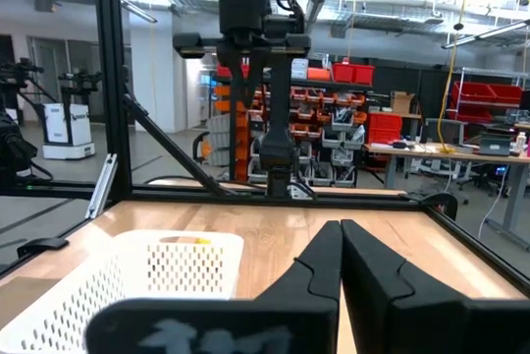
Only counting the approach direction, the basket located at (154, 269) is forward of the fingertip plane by 22 cm.
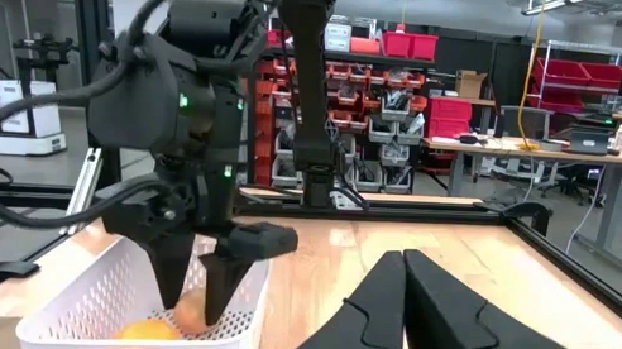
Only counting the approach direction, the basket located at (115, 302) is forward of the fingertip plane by 21 cm.
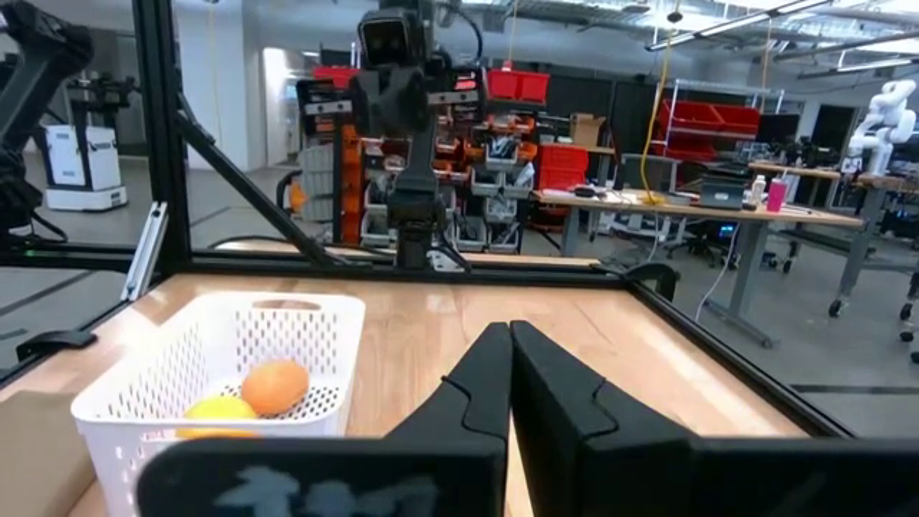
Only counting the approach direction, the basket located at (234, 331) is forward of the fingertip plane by 28 cm.
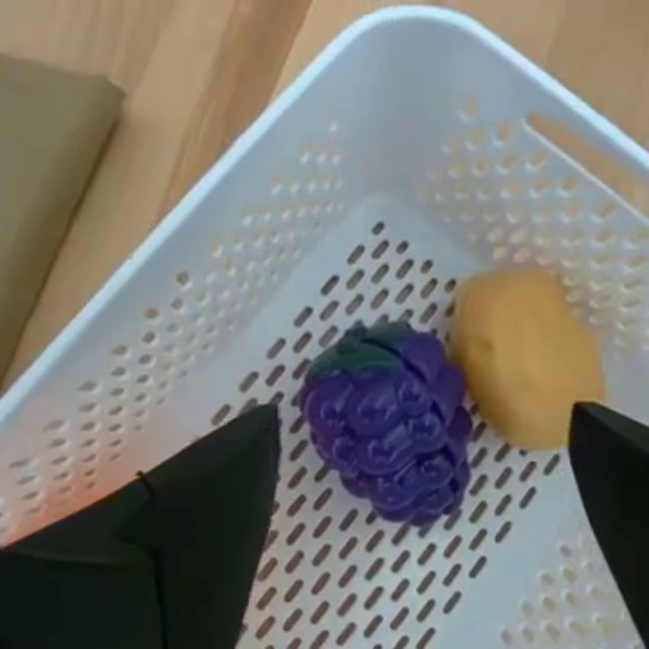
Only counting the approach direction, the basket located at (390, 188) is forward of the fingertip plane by 11 cm.
